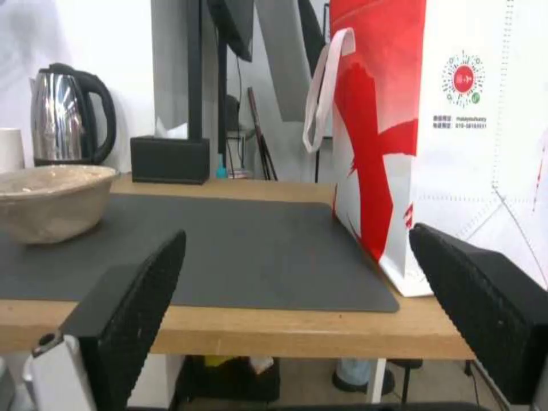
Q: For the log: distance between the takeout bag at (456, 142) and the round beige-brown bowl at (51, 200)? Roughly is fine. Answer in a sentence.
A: Between the takeout bag at (456, 142) and the round beige-brown bowl at (51, 200), the distance is 49 centimeters.
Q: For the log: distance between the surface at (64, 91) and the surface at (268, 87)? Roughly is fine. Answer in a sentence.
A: Between the surface at (64, 91) and the surface at (268, 87), the distance is 262 centimeters.
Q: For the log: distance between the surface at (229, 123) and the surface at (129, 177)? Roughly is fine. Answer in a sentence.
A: Between the surface at (229, 123) and the surface at (129, 177), the distance is 125 centimeters.
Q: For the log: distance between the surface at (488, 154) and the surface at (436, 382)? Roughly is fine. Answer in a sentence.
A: Between the surface at (488, 154) and the surface at (436, 382), the distance is 150 centimeters.
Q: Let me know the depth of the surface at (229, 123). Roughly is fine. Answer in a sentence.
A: The surface at (229, 123) has a depth from the camera of 204 centimeters.
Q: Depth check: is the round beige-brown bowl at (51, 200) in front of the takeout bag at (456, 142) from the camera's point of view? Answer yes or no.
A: No
